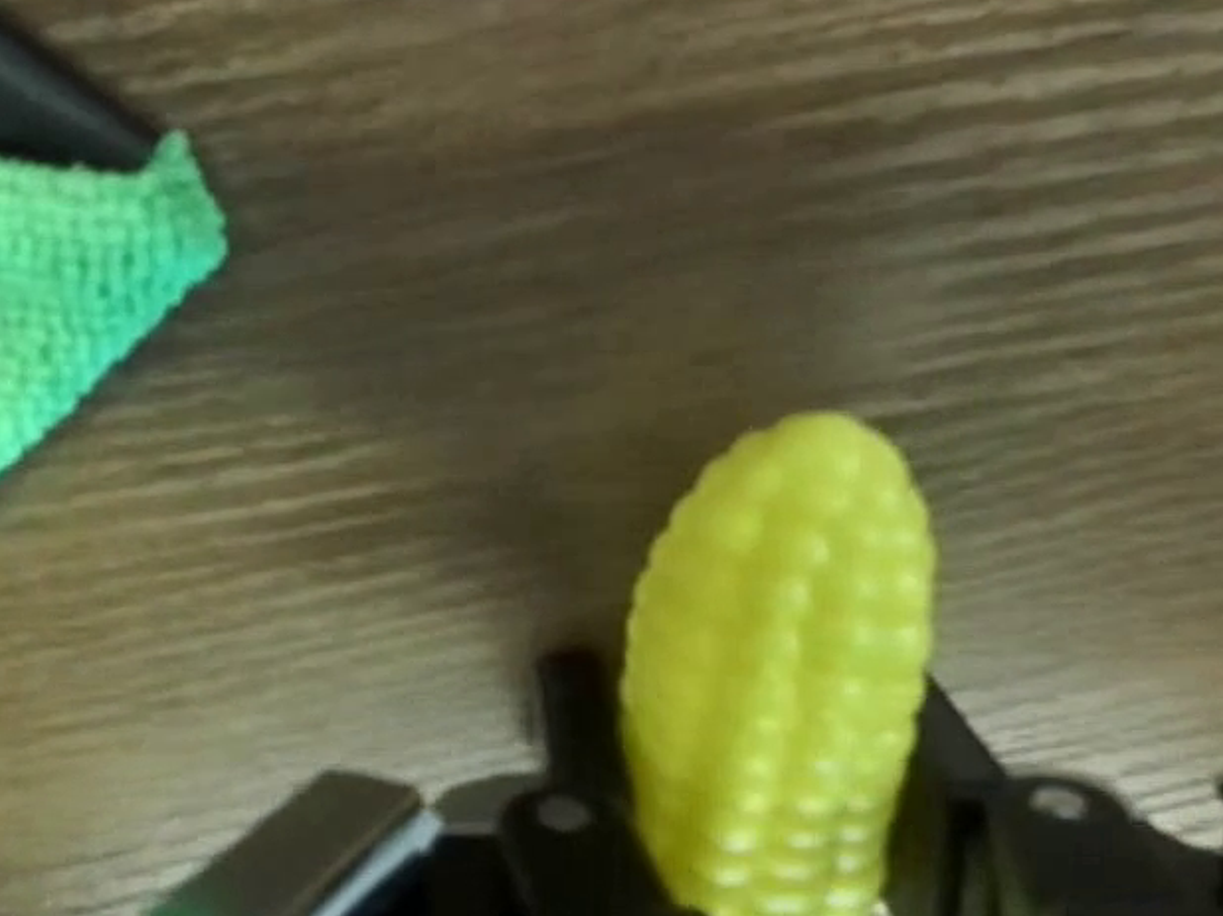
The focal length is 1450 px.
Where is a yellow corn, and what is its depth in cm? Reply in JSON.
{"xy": [776, 653], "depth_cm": 14.0}
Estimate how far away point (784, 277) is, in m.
0.156
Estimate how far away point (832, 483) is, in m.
0.136
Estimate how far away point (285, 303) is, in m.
0.153
